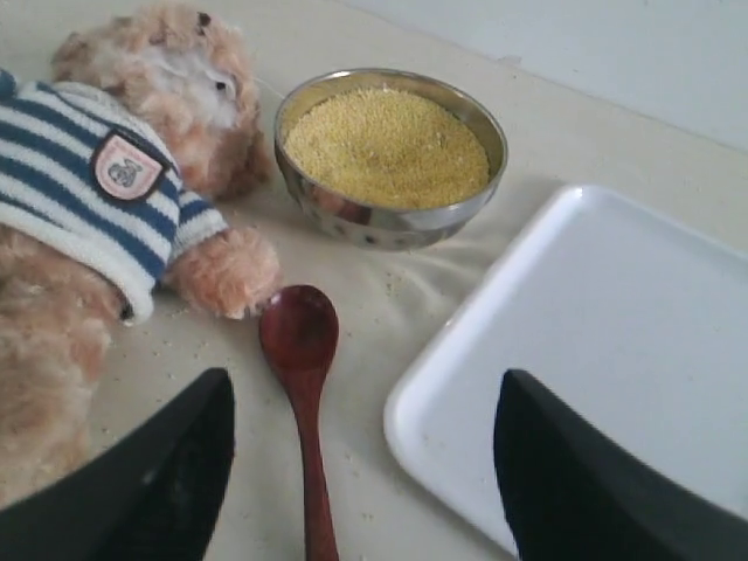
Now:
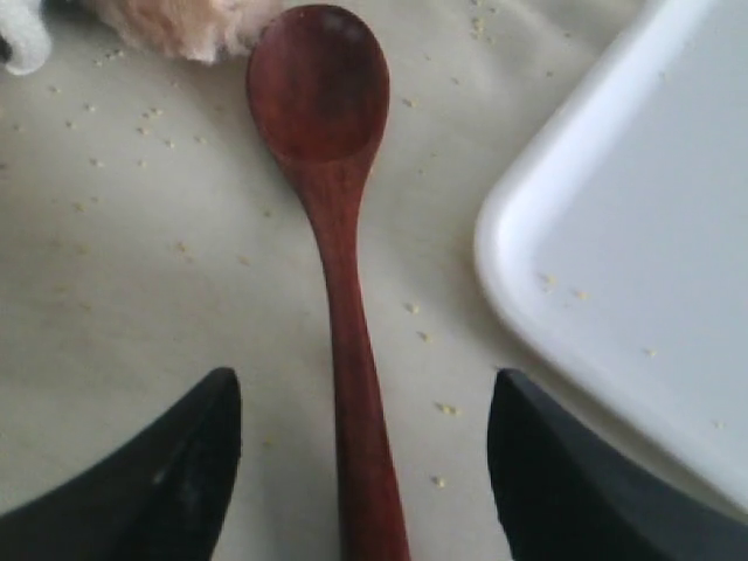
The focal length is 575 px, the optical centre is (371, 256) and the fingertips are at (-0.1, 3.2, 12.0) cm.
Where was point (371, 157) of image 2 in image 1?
[327, 368]
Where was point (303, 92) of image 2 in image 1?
[290, 334]
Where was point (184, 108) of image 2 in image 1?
[221, 343]
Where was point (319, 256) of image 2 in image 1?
[297, 427]
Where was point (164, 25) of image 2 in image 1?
[218, 302]
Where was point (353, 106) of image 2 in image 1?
[318, 341]
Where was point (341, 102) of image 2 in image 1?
[311, 338]
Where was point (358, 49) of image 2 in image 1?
[321, 310]
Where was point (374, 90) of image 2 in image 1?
[330, 332]
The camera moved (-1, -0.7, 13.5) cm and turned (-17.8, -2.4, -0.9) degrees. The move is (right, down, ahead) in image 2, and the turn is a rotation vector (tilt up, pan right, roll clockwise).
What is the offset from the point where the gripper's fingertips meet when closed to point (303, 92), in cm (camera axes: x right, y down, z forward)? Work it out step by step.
In image 1: (290, 334)
Lens distortion: small
Without the rotation = (290, 334) rotated by (17.8, 2.4, 0.9) degrees = (314, 153)
Shift in y = 153 − 92 = 61 px
Pixels from centre = 153 − 256 = -103 px
Depth = (focal length × move down − pixels from centre × move ahead) ÷ shift = (575 × (-0.7) − (-103) × 13.5) ÷ 61 = (-402.5 − (-1390.5)) ÷ 61 = 988 ÷ 61 = 16.2 cm
Right of the camera = (x − centre x) × depth ÷ focal length = (303 − 371) × 16.2 ÷ 575 = -1.9 cm
Down from the camera = (y − centre y) × depth ÷ focal length = (92 − 256) × 16.2 ÷ 575 = -4.6 cm
Offset = (right, down, depth) − fingertips = (-1.9, -4.6, 16.2) − (-0.1, 3.2, 12.0) = (-1.8, -7.8, 4.2) cm
Between the fingers? no
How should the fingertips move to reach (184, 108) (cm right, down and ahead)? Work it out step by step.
In image 1: (221, 343)
Lens distortion: small
Without the rotation = (221, 343) rotated by (17.8, 2.4, 0.9) degrees = (246, 161)
Shift in x = 246 − 184 = 62 px
Pixels from centre = 246 − 371 = -125 px
Depth = (focal length × move right − pixels from centre × move ahead) ÷ shift = (575 × (-1) − (-125) × 13.5) ÷ 62 = (-575 − (-1687.5)) ÷ 62 = 1112.5 ÷ 62 = 17.9 cm
Right of the camera = (x − centre x) × depth ÷ focal length = (184 − 371) × 17.9 ÷ 575 = -5.8 cm
Down from the camera = (y − centre y) × depth ÷ focal length = (108 − 256) × 17.9 ÷ 575 = -4.6 cm
Offset = (right, down, depth) − fingertips = (-5.8, -4.6, 17.9) − (-0.1, 3.2, 12.0) = (-5.7, -7.8, 5.9) cm
Between the fingers? no
